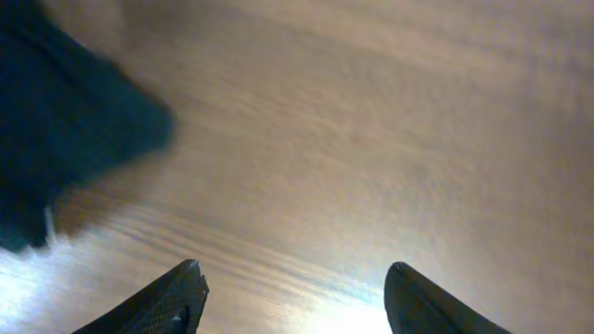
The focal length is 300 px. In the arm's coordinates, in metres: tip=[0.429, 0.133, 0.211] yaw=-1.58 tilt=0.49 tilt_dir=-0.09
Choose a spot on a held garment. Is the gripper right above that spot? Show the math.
Held garment: at (64, 139)
Going straight down, the gripper lands at: (286, 212)
Offset right in the picture ≈ -0.235 m
Offset up in the picture ≈ 0.075 m
Picture right, in the arm's axes = (cos(yaw), sin(yaw)) = (cos(-1.58), sin(-1.58)) = (-0.009, -1.000)
Picture up, in the arm's axes = (-sin(yaw), cos(yaw)) = (1.000, -0.009)
Move = offset right × picture right + offset up × picture up = -0.235 × (-0.009, -1.000) + 0.075 × (1.000, -0.009) = (0.077, 0.234) m
Target = tip + move = (0.429, 0.133) + (0.077, 0.234) = (0.506, 0.367) m
Length of the move = √(0.077² + 0.234²) = 0.246 m
Lined up (within 0.02 m)? 0.246 ≥ 0.02, so no
